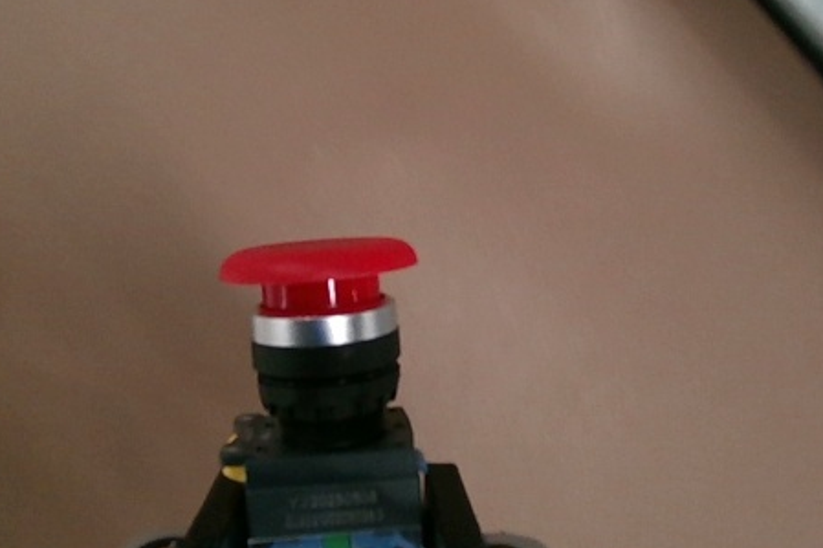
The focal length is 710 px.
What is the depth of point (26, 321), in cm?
41.4
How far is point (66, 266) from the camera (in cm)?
41.8
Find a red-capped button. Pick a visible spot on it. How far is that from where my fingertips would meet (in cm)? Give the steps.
Where the fingertips would meet: pixel (348, 503), depth ≈ 16.4 cm
Red-capped button: pixel (319, 277), depth ≈ 13.3 cm
Ahead = object depth - fingertip depth = 13.3 - 16.4 = -3.1 cm
Right of the fingertips ≈ -0.3 cm
Down from the fingertips ≈ -5.4 cm
Straight-line distance = √(ahead² + right² + down²) = √((-3.1)² + (-0.3)² + (-5.4)²) = 6.2 cm
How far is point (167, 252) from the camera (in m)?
0.422
